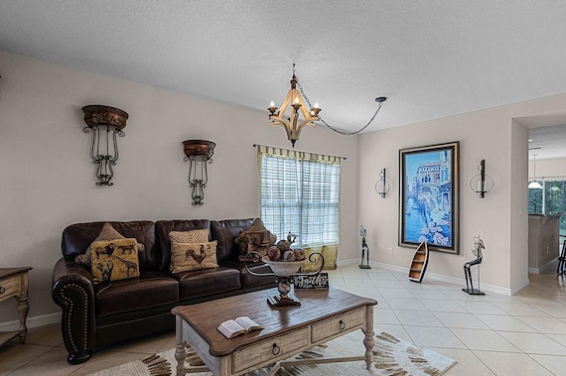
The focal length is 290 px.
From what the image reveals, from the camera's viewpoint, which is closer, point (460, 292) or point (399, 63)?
point (399, 63)

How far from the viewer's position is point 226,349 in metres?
1.49

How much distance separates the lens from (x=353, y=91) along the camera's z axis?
3691 mm

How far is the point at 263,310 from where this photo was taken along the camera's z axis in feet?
6.65

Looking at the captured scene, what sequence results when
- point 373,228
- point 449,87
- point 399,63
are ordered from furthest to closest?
point 373,228
point 449,87
point 399,63

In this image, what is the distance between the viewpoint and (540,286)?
448 cm

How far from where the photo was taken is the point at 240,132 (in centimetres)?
436

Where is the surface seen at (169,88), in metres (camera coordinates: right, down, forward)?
(-1.44, -1.26, 3.69)

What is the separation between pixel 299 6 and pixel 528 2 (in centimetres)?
156

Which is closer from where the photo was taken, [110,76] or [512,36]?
[512,36]

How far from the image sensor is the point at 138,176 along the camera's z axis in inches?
137

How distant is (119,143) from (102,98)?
520 millimetres

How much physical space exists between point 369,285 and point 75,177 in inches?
160

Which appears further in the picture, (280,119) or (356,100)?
(356,100)

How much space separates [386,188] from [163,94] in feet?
13.3

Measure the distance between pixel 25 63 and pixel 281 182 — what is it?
338 cm

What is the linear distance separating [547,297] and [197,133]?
206 inches

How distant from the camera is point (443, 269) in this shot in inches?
186

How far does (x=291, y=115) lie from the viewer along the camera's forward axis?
2.76 metres

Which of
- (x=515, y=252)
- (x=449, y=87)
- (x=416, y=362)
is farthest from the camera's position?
(x=515, y=252)

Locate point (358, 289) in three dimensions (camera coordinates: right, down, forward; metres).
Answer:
(1.09, 1.45, 4.21)

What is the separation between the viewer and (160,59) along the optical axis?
2.89m

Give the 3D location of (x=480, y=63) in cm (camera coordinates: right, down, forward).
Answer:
(194, -122, 290)
